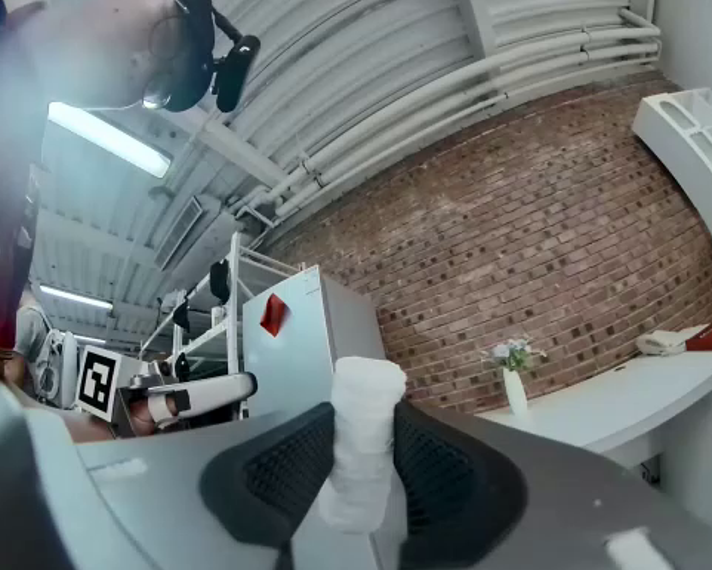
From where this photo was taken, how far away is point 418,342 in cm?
About 119 cm.
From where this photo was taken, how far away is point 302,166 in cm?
About 150 cm.
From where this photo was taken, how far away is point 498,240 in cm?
About 109 cm.
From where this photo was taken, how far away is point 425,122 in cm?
About 130 cm.
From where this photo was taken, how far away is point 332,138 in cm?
About 165 cm.
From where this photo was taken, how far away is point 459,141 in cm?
About 139 cm.
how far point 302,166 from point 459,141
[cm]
About 116 cm.
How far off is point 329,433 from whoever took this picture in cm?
About 9 cm.
